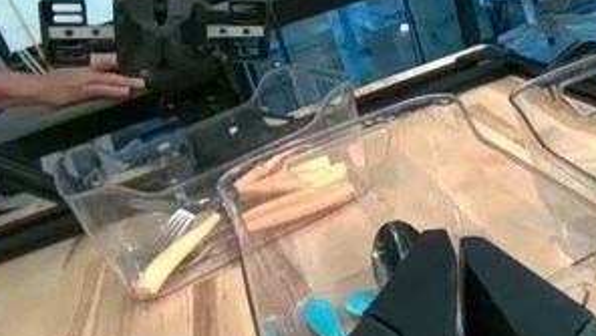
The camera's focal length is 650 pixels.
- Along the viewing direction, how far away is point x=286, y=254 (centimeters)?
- The camera is 54.3 centimeters from point x=286, y=254.
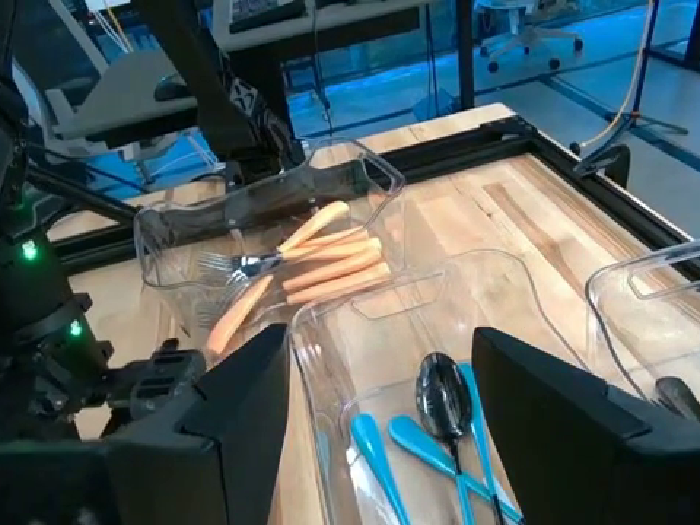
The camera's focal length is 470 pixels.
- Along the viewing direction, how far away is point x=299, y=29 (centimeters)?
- The camera is 89.3 centimeters from point x=299, y=29.
